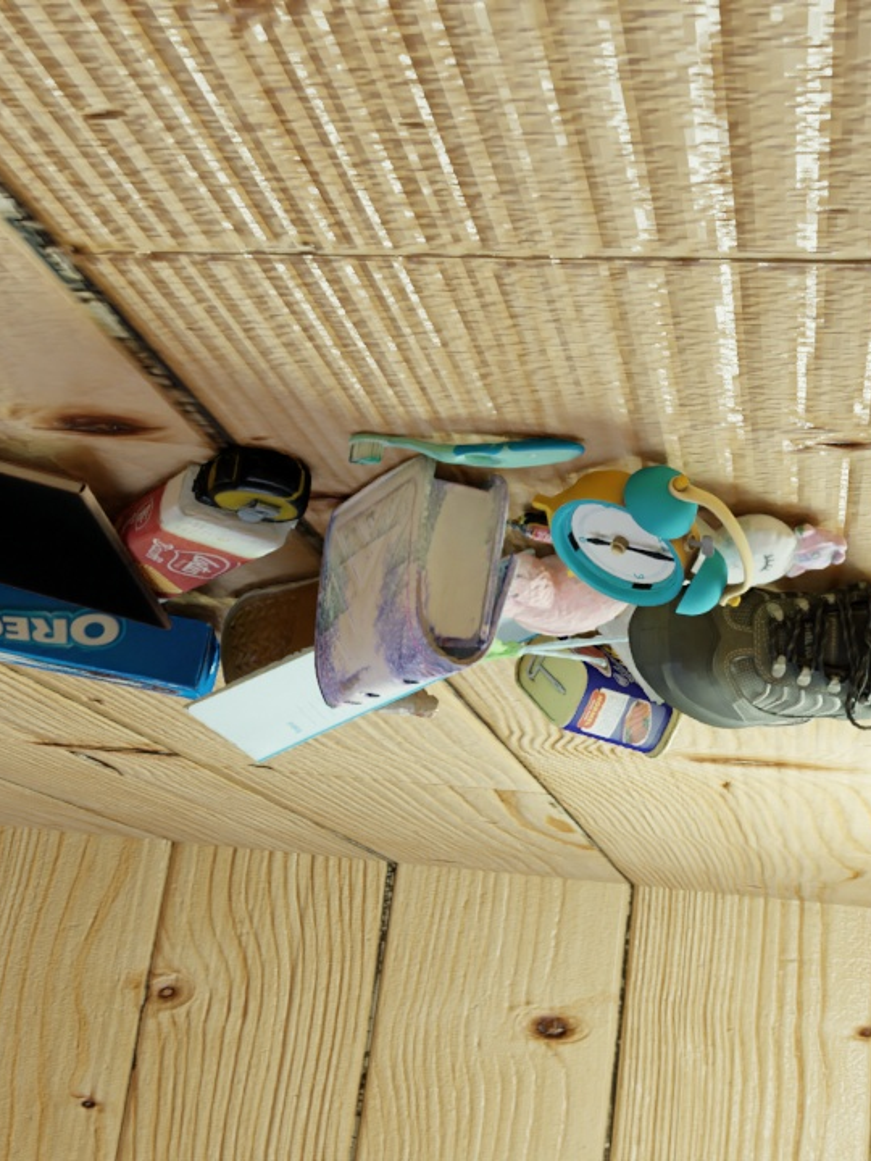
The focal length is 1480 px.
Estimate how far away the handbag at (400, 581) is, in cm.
89.0
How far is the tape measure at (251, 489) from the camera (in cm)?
88.2
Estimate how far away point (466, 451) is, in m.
0.804
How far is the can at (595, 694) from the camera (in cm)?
115.5
